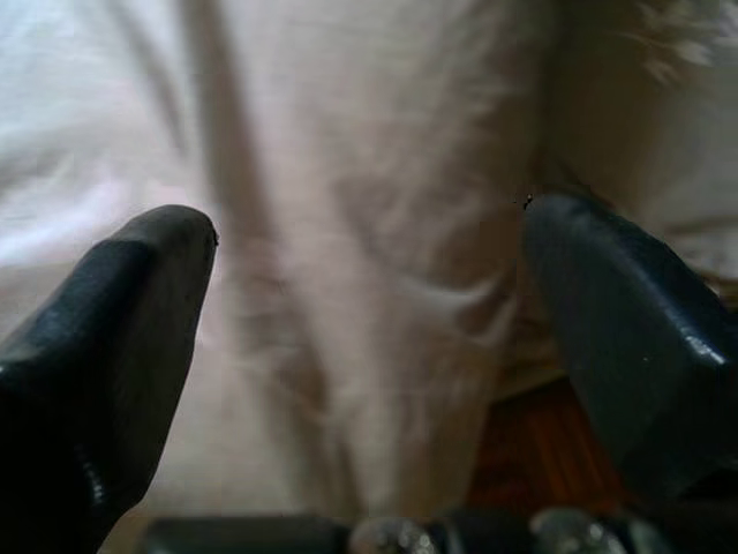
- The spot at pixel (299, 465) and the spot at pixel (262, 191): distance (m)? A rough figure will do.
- 0.09 m.
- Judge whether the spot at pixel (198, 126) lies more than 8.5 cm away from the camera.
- Yep.
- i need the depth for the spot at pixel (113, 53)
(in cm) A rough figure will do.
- 18 cm.
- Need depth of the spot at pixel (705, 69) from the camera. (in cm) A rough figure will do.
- 30 cm.
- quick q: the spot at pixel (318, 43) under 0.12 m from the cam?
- Nope.
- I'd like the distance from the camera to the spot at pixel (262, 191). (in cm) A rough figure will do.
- 17 cm.
